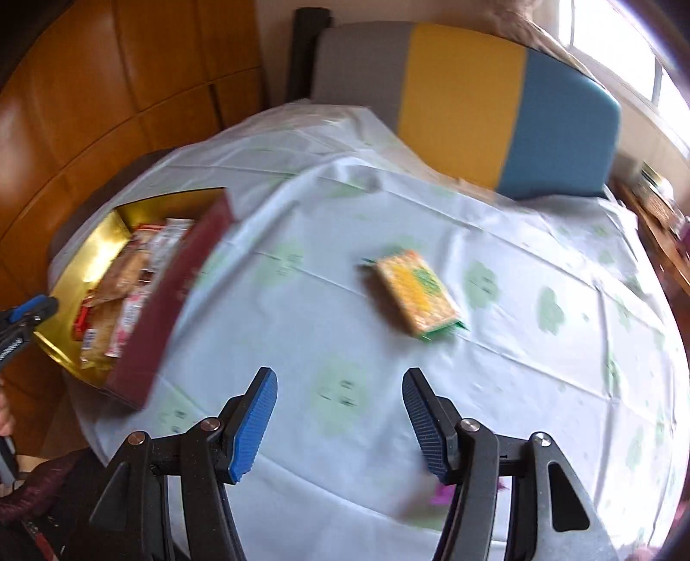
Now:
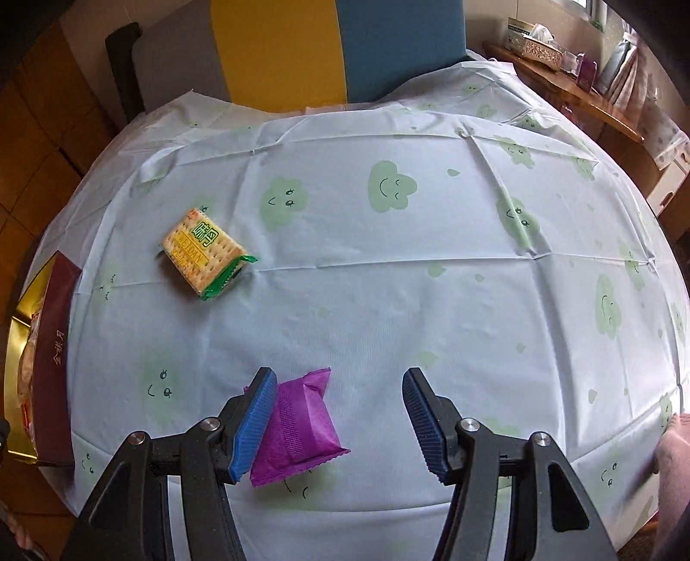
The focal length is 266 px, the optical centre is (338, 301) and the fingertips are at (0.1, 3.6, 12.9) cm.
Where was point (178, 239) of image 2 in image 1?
[400, 272]
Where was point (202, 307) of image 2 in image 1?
[404, 342]
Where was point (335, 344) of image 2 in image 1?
[498, 416]
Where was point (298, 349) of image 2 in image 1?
[476, 410]
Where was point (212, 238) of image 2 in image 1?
[432, 289]
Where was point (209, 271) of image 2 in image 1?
[432, 319]
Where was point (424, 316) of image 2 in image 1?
[547, 414]
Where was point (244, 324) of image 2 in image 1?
[442, 374]
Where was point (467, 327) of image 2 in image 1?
[565, 432]
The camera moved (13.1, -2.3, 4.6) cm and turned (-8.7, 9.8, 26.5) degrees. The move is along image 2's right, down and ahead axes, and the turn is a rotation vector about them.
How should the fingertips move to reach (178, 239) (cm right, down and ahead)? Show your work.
Same point in image 1: (400, 272)
Lens distortion: too large to triangulate
Depth ≈ 20.1 cm
Right of the camera ≈ -14.3 cm
Down from the camera ≈ -5.5 cm
From the fingertips = (right, down, depth) - fingertips = (-14.3, -5.5, 20.1) - (0.1, 3.6, 12.9) = (-14.4, -9.1, 7.2) cm
Is that point where the fingertips would close? no
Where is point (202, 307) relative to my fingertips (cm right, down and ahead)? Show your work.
Same point in image 1: (404, 342)
Lens distortion: too large to triangulate
Depth ≈ 19.0 cm
Right of the camera ≈ -10.8 cm
Down from the camera ≈ 0.5 cm
From the fingertips = (right, down, depth) - fingertips = (-10.8, 0.5, 19.0) - (0.1, 3.6, 12.9) = (-10.9, -3.1, 6.1) cm
Is that point where the fingertips would close? no
